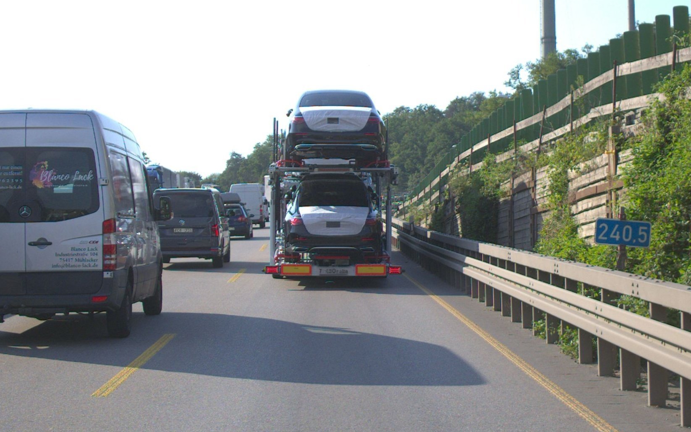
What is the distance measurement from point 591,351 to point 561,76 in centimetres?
1318

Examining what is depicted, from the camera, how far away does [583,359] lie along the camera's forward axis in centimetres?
1423

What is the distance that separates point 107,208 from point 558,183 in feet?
28.6

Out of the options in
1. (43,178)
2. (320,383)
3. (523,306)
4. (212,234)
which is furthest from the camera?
(212,234)

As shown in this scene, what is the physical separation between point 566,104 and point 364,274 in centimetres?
482

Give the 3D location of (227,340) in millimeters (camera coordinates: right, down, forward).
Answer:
(-1346, 1404, 16335)

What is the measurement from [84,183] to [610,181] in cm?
764

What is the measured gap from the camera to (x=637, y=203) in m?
16.0

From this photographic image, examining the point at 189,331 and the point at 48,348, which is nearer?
the point at 48,348

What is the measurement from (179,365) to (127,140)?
3991mm

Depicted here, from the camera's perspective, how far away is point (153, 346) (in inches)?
621

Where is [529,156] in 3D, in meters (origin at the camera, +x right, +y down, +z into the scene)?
(3.34, -1.07, 26.06)

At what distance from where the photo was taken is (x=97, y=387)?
39.6ft

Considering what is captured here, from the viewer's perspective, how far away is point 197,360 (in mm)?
14194

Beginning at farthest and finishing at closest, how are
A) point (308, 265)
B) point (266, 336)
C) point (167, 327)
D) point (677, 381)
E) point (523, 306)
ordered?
point (308, 265) → point (523, 306) → point (167, 327) → point (266, 336) → point (677, 381)

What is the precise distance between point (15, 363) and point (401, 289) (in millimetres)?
12845

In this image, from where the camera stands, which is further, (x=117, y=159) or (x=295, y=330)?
(x=295, y=330)

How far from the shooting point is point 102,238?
15.1 m

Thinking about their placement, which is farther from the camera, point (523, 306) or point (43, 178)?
point (523, 306)

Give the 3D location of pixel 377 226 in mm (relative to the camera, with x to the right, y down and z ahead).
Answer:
(592, 186, 26195)

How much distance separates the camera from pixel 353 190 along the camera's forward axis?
27303 millimetres

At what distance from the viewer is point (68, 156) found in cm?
1838

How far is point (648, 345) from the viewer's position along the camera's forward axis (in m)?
11.0
